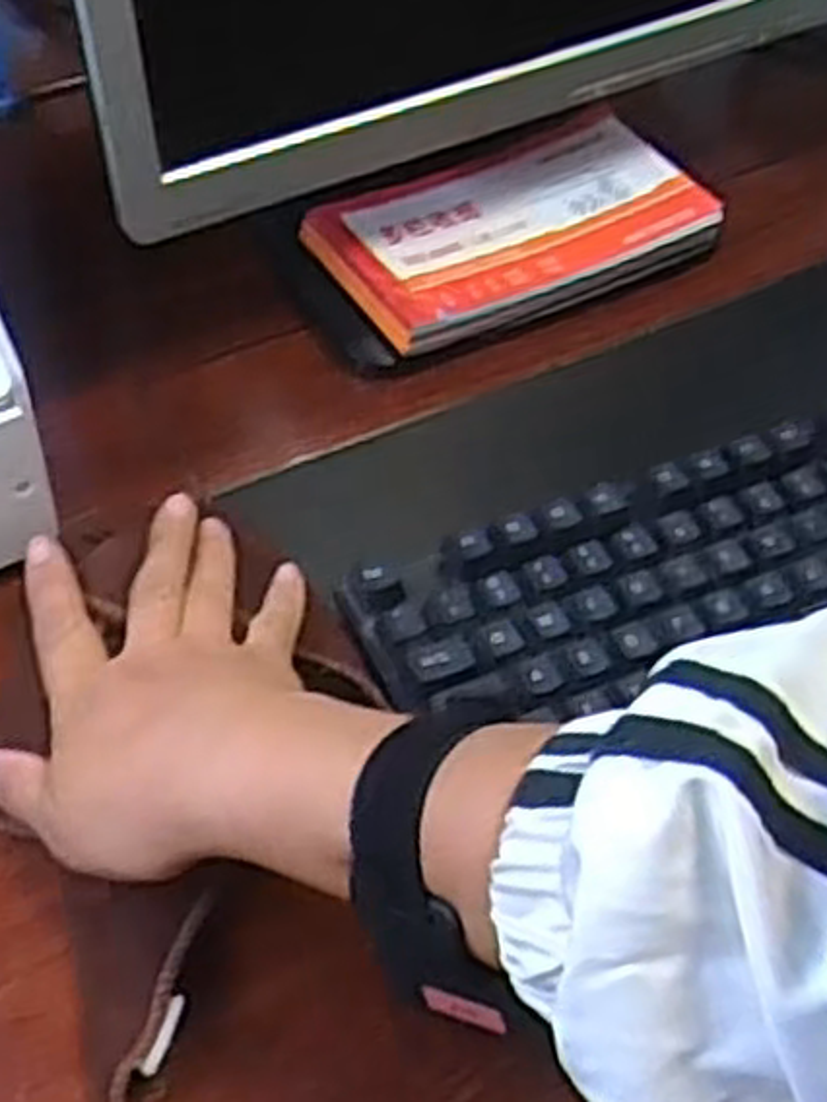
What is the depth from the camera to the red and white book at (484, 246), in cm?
64.6
